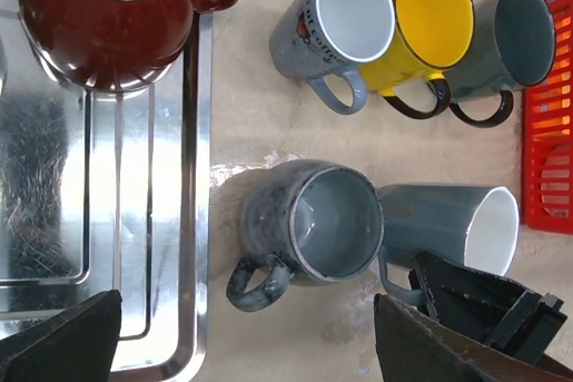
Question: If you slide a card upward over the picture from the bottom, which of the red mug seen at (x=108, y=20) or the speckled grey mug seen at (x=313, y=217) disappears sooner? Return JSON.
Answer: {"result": "the speckled grey mug"}

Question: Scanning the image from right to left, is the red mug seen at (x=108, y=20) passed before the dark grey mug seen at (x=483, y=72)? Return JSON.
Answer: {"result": "no"}

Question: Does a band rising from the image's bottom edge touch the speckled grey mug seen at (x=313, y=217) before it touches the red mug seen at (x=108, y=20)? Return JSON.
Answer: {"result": "yes"}

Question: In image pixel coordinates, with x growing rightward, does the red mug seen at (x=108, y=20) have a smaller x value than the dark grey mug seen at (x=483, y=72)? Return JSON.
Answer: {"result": "yes"}

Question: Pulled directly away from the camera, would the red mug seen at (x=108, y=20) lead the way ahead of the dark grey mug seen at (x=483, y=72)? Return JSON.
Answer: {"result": "no"}

